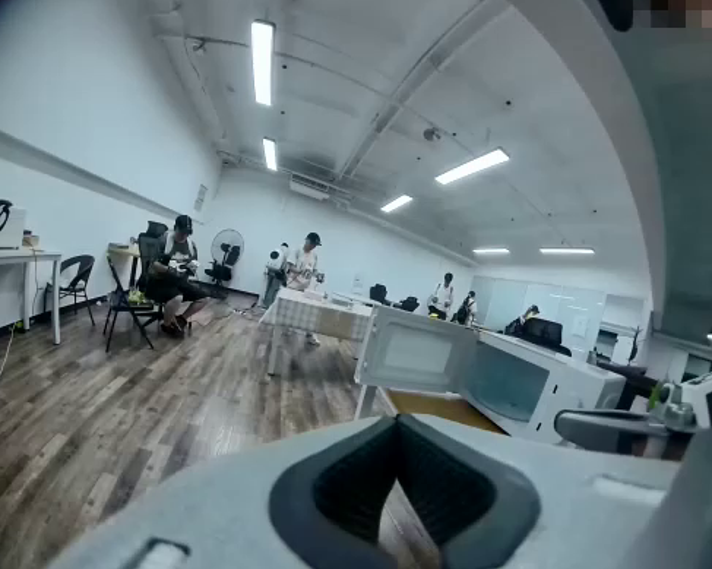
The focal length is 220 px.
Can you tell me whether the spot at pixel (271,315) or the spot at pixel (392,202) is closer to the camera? the spot at pixel (271,315)
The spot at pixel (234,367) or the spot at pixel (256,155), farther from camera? the spot at pixel (256,155)
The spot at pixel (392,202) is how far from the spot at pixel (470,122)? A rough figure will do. 219cm
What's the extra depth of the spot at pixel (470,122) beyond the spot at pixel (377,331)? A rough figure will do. 165cm
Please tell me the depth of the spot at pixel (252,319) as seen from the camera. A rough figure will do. 347cm
